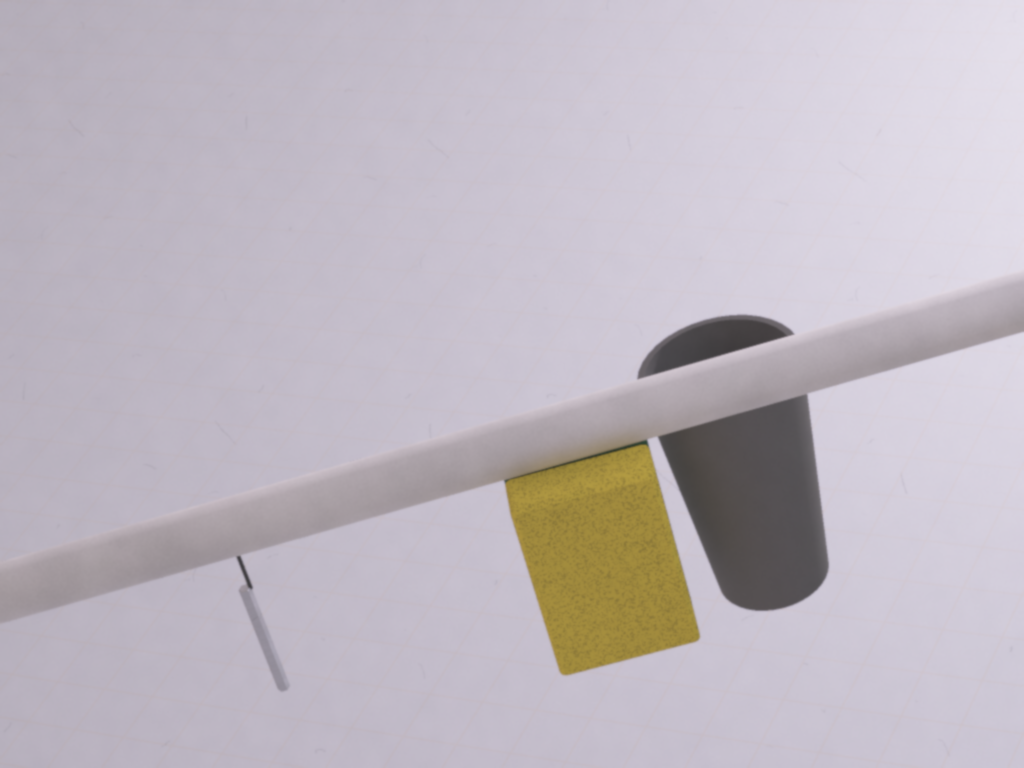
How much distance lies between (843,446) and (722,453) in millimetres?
588

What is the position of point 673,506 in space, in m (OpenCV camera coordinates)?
(0.091, 0.069, 1.796)

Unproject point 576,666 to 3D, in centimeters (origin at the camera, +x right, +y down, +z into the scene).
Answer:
(2.5, 11.1, 124.6)

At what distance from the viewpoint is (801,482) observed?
4.095 feet

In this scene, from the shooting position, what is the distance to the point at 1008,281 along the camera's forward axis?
120.0 cm

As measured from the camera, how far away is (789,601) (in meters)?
1.279

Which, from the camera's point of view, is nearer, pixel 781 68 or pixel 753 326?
pixel 753 326

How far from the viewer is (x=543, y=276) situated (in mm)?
2009

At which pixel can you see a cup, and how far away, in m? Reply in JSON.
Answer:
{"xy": [748, 476], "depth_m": 1.232}

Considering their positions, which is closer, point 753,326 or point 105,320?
point 753,326

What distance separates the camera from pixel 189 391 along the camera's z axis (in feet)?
6.579

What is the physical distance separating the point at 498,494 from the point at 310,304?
0.265 metres

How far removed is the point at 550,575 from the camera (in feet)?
3.997

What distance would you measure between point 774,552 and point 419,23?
1.107 meters

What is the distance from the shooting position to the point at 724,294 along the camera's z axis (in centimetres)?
194.6

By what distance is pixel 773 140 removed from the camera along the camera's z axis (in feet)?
6.782

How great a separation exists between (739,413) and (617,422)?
0.157 ft

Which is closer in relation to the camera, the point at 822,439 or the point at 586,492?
the point at 586,492
